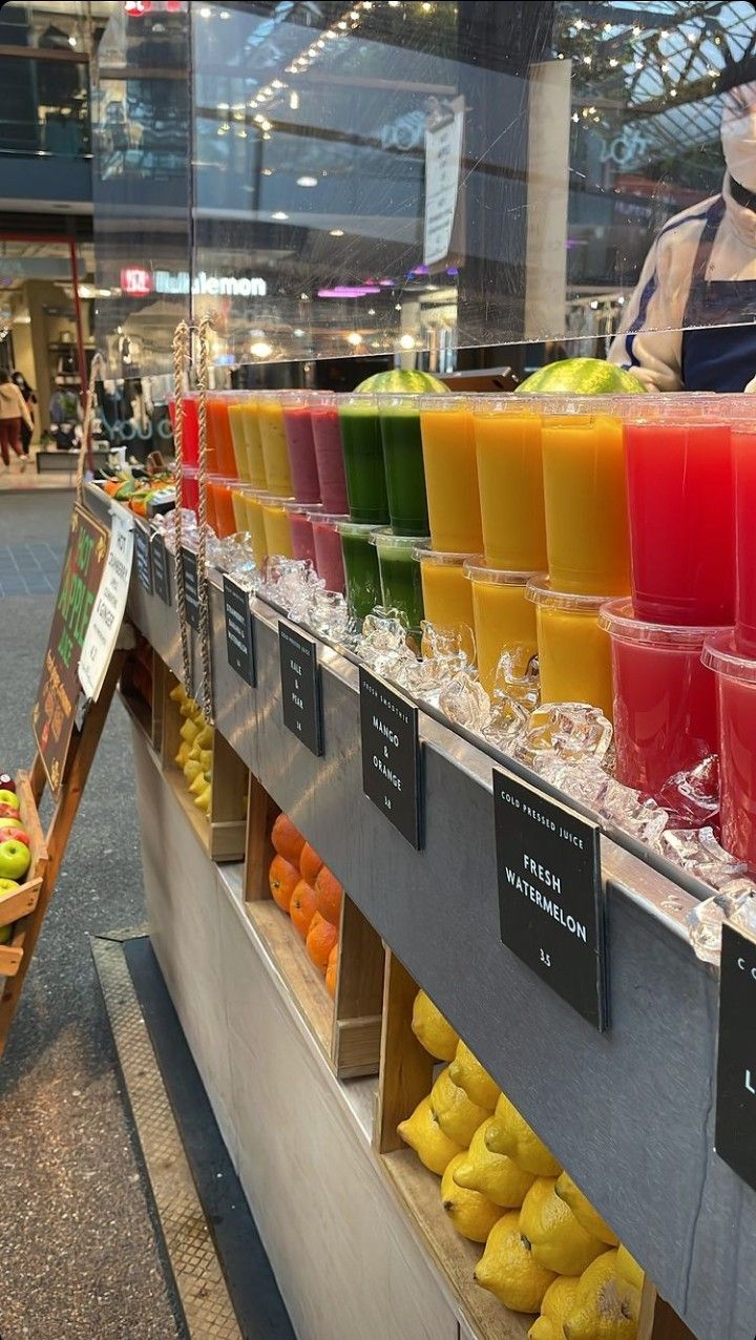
> How far from the camera would you say the plastic cup of juice seen at (681,509) is? Tell me briefly.
Approximately 3.5 ft.
> What distance is the yellow juice cup seen at (586,500) from the camera at? Tell me briefly.
The yellow juice cup seen at (586,500) sits about 3.8 ft away.
> Let me know the depth of the pile of orange seen at (307,897). Tell me briefly.
The camera is 6.4 ft from the pile of orange seen at (307,897).
> How far does the yellow juice cup seen at (586,500) extend at its longest? Tell me briefly.
0.5 ft.
> Report the longest visible dimension of the hanging chain seen at (202,545). Tell me briefly.
1.7 ft end to end.
